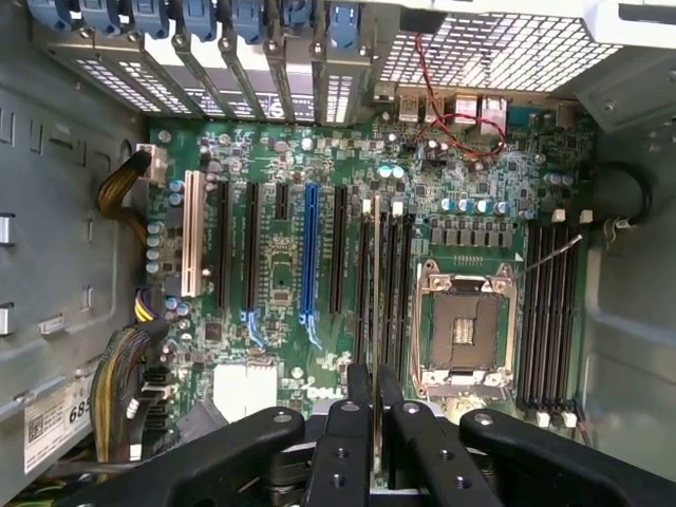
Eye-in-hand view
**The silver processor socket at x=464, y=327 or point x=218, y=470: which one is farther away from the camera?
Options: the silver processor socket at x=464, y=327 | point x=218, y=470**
the silver processor socket at x=464, y=327

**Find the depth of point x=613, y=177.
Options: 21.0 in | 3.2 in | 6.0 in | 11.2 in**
11.2 in

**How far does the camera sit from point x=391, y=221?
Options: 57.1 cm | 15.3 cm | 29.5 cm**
29.5 cm

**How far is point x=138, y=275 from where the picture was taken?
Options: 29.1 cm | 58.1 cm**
29.1 cm

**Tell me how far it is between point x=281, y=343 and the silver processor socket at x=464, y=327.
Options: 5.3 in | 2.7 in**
5.3 in

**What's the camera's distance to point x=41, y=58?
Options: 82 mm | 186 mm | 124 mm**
186 mm

